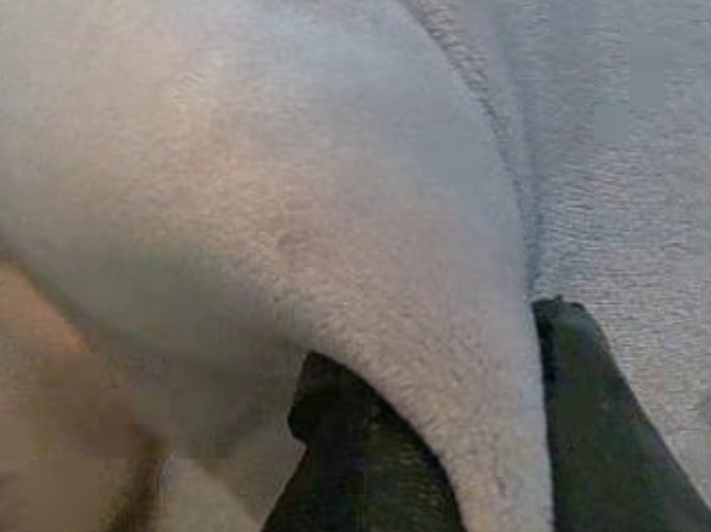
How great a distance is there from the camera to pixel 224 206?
73 mm

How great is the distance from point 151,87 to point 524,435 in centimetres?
4.5

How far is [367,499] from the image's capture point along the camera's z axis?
2.44 inches

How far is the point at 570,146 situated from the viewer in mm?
103

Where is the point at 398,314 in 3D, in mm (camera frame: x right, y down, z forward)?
(3, 4, 67)

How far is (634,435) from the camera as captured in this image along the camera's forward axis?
2.60 inches

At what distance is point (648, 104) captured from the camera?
0.11 metres

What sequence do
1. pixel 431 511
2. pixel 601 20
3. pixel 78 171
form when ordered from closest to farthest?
pixel 431 511, pixel 78 171, pixel 601 20

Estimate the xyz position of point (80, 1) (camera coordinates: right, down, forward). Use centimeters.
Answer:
(-2.9, -2.8, 9.7)

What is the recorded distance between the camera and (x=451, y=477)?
64mm

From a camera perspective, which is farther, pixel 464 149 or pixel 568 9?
pixel 568 9

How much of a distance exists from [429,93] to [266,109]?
1.8cm

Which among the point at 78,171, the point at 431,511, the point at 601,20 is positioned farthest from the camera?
the point at 601,20

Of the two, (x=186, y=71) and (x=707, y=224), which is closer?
(x=186, y=71)

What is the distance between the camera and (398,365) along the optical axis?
0.217 ft

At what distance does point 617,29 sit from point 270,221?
0.06 metres

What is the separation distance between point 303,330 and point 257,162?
14 mm

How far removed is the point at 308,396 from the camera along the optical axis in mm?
71

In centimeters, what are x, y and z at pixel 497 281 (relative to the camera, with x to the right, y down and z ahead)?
(1.1, 0.1, 7.2)

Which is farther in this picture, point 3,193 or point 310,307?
point 3,193

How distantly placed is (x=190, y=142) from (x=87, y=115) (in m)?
0.02

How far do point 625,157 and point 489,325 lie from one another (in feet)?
0.15

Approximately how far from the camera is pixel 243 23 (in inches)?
3.29
